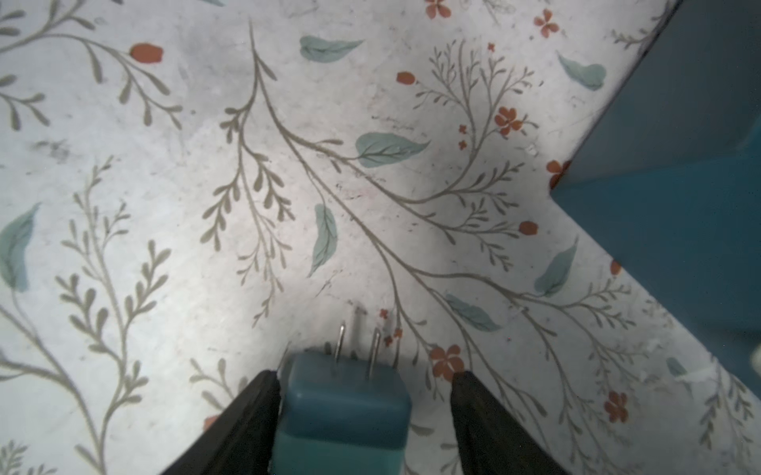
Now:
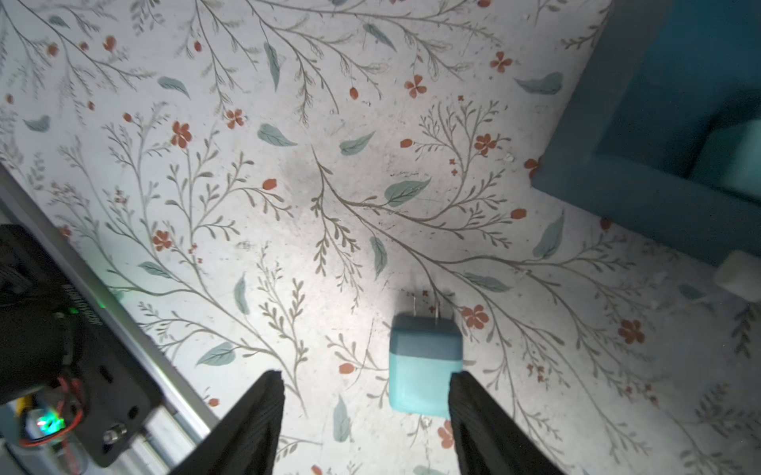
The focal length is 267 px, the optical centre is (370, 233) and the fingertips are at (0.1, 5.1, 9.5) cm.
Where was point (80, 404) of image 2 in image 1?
out of view
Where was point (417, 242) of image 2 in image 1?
[389, 231]
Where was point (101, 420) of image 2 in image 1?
out of view
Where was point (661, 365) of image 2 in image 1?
[637, 452]
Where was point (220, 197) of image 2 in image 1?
[21, 37]
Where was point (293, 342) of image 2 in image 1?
[117, 363]
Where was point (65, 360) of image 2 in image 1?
out of view
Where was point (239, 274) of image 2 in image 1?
[26, 206]
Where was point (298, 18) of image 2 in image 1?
out of view
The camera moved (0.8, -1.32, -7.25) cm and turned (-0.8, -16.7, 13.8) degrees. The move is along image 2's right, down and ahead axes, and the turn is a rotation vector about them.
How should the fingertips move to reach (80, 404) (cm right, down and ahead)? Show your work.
In image 1: out of view, so can't triangulate
Depth by eye ≈ 19.7 cm
Right of the camera ≈ -21.5 cm
Down from the camera ≈ 11.8 cm
From the fingertips = (right, down, depth) − fingertips = (-21.5, 11.8, 19.7) − (0.1, 5.1, 9.5) = (-21.6, 6.7, 10.2) cm
If I closed now, would that point be between the fingertips? no
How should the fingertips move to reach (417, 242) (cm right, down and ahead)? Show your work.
In image 1: (389, 231)
Lens distortion: small
Without the rotation = (389, 231) rotated by (0.8, 16.7, -13.8) degrees = (469, 212)
Parallax in x = 469 − 417 = 52 px
Pixels from centre = 469 − 370 = 99 px
Depth = (focal length × move right − pixels from centre × move ahead) / parallax = (267 × 0.8 − 99 × (-7.25)) / 52 = (213.6 − (-717.75)) / 52 = 931.35 / 52 = 17.9 cm
Right of the camera = (x − centre x) × depth / focal length = (417 − 370) × 17.9 / 267 = 3.2 cm
Down from the camera = (y − centre y) × depth / focal length = (242 − 233) × 17.9 / 267 = 0.6 cm
From the fingertips = (right, down, depth) − fingertips = (3.2, 0.6, 17.9) − (0.1, 5.1, 9.5) = (3.1, -4.5, 8.4) cm
If I closed now, would that point be between the fingertips? no
